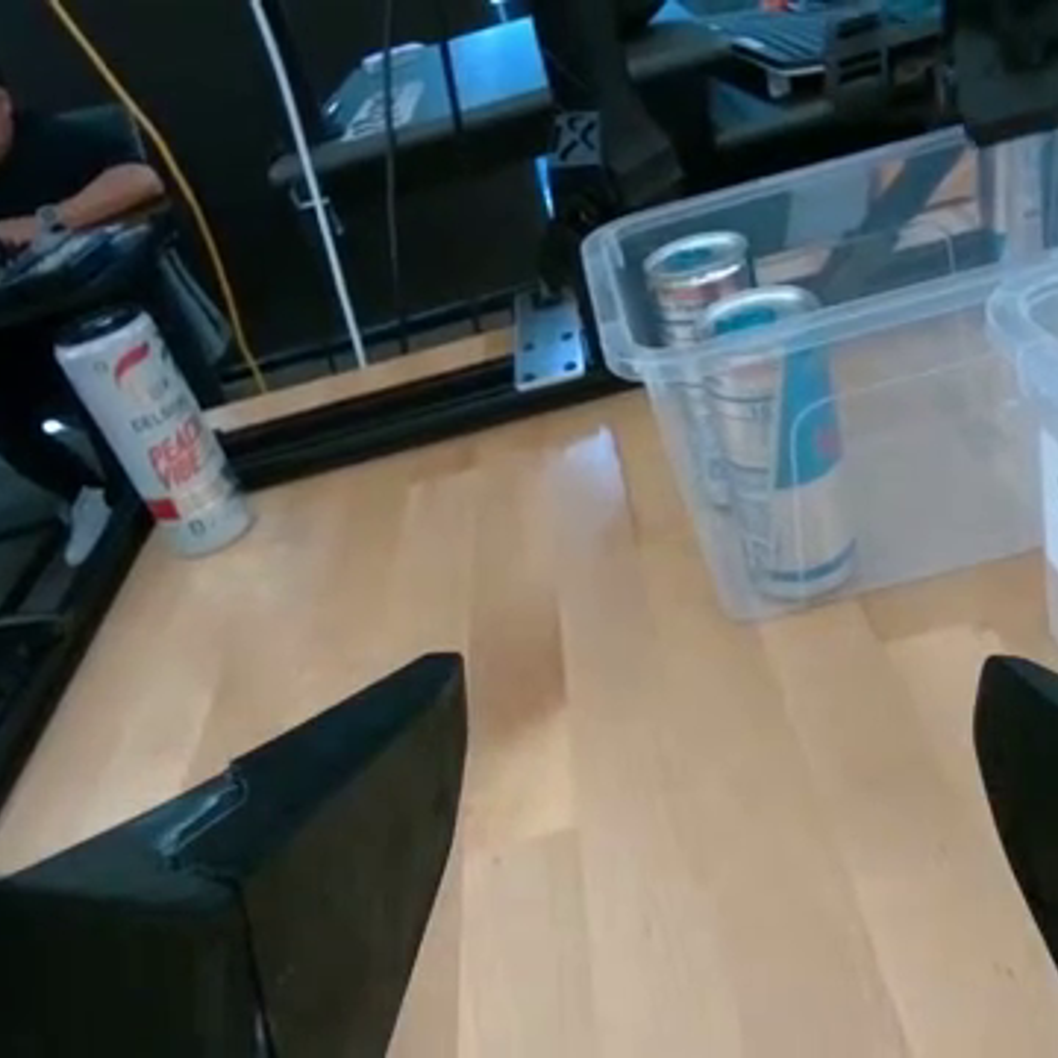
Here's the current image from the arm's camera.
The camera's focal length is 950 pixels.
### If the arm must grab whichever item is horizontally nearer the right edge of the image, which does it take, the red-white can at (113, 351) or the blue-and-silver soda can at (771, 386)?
The blue-and-silver soda can.

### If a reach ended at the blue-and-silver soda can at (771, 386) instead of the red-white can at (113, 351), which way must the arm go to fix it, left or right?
Left.

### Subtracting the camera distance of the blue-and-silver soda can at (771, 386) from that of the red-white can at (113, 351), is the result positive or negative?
Positive.

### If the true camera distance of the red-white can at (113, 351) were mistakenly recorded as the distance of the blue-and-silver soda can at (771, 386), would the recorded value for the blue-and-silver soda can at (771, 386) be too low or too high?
Too high.

